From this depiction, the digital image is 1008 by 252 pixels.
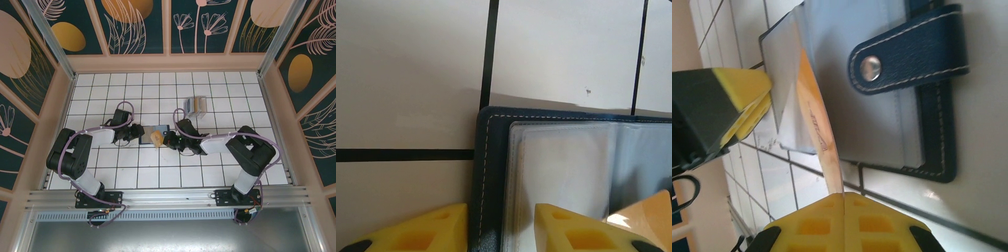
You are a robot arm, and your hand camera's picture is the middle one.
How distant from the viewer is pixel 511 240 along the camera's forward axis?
3.66 inches

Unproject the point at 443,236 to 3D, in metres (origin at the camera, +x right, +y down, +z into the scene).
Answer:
(-0.016, 0.030, 0.065)

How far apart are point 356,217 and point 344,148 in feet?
0.071

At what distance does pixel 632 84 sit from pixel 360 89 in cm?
13.8

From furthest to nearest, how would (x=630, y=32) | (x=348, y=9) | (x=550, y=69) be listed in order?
1. (x=630, y=32)
2. (x=550, y=69)
3. (x=348, y=9)

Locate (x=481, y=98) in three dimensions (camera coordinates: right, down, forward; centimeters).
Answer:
(-0.9, -1.1, 9.2)

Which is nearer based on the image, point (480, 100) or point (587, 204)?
point (480, 100)

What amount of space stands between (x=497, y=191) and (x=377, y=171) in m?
0.041

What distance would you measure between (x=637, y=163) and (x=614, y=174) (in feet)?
0.070

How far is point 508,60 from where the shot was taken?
0.097 meters

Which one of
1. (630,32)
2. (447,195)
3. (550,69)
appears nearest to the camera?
(447,195)

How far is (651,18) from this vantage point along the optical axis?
148 millimetres

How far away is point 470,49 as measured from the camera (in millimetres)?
88

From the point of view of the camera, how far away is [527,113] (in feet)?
0.307

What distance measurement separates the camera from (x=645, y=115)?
0.155 m

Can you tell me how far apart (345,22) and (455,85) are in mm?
37

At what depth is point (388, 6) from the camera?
72mm

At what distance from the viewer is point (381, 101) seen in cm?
7.4

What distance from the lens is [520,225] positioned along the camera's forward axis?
3.72 inches

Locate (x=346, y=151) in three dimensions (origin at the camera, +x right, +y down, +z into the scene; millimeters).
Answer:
(-47, 8, 70)

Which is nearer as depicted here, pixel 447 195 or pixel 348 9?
pixel 348 9

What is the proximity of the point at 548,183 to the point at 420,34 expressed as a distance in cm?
7.3

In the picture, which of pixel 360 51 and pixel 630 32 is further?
pixel 630 32
